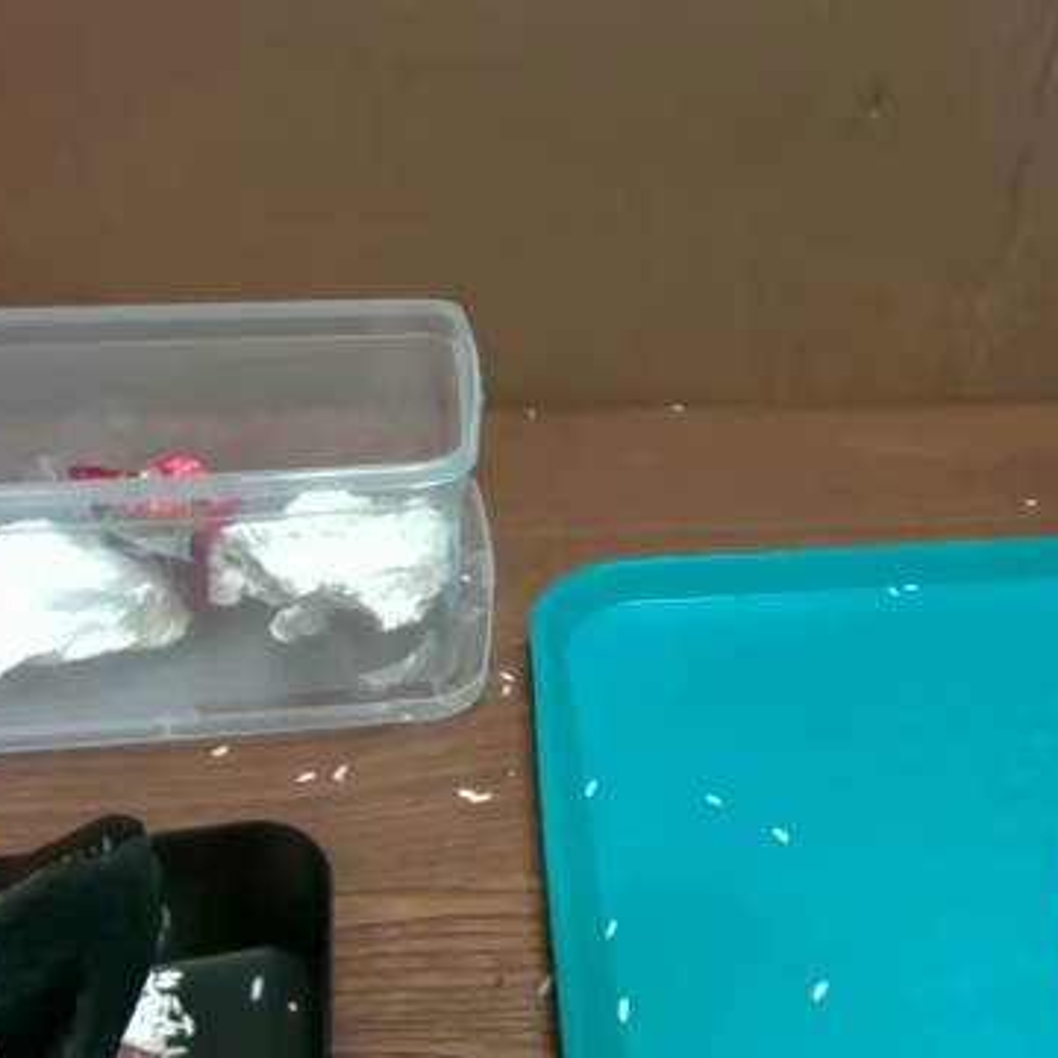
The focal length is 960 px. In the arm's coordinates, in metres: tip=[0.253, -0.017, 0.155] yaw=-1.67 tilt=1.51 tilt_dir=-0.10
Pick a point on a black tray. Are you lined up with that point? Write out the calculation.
Black tray: pixel (248, 868)
Spot straight below the gripper: below the image
Error right in the image ≈ -0.094 m
Error up in the image ≈ 0.111 m
Image right, in the arm's axes = (cos(yaw), sin(yaw)) = (cos(-1.67), sin(-1.67)) = (-0.099, -0.995)
Image up, in the arm's axes = (-sin(yaw), cos(yaw)) = (0.995, -0.099)
Move = error right × image right + error up × image up = -0.094 × (-0.099, -0.995) + 0.111 × (0.995, -0.099) = (0.120, 0.083) m
Target = tip + move = (0.253, -0.017) + (0.120, 0.083) = (0.373, 0.066) m
Distance to move = √(0.120² + 0.083²) = 0.146 m
Lined up (within 0.02 m)? 0.146 ≥ 0.02, so no
